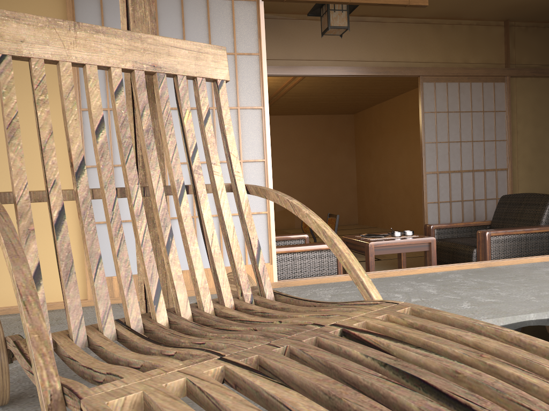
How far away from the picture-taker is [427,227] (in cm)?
428

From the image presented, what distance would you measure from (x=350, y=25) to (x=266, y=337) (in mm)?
4260

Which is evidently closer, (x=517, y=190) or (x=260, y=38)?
(x=260, y=38)

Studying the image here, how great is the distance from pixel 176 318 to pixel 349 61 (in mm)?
3930

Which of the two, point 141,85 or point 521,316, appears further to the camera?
point 521,316

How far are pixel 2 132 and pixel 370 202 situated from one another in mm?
8551

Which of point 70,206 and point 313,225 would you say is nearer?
point 313,225

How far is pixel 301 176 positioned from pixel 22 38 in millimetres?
9576

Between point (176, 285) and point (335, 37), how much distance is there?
389 centimetres

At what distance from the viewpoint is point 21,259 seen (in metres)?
0.73

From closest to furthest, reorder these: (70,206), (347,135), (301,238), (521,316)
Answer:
1. (521,316)
2. (70,206)
3. (301,238)
4. (347,135)

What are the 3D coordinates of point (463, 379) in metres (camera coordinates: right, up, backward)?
(0.25, -0.22, -0.62)

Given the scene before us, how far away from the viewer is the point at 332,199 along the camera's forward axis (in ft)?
35.1

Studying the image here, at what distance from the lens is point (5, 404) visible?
1.01 meters

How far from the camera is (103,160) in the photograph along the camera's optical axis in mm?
1081

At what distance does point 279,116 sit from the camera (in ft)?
34.0

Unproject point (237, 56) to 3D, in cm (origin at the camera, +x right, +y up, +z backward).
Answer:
(-19, 81, -242)

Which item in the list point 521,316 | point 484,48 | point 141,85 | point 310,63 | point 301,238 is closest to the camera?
point 141,85

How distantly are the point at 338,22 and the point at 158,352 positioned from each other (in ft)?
10.7

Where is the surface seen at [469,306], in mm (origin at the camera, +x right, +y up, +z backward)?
(835, -395, -2036)

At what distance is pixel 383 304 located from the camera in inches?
36.9

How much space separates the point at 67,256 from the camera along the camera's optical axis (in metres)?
0.97

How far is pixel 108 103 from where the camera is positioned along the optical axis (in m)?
2.40
